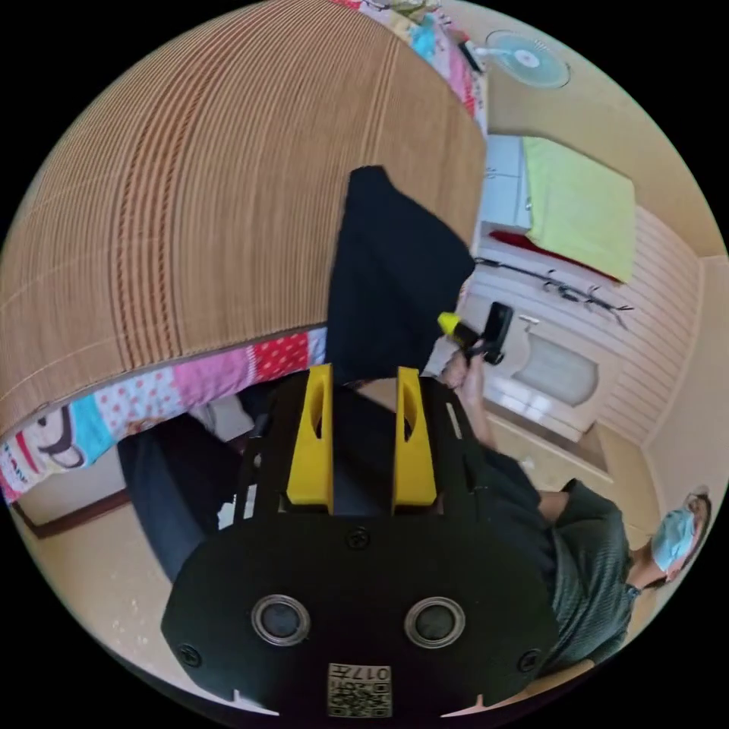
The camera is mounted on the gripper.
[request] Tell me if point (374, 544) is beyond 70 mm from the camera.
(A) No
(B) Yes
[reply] A
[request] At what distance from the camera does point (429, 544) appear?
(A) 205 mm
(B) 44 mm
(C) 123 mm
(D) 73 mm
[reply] B
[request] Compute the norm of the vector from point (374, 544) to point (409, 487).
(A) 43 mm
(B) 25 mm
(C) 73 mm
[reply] B
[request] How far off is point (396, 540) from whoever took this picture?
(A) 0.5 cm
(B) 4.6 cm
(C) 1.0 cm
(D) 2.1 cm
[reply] B
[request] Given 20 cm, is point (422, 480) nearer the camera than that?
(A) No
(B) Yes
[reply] B
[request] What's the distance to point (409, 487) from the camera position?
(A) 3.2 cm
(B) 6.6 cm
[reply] B
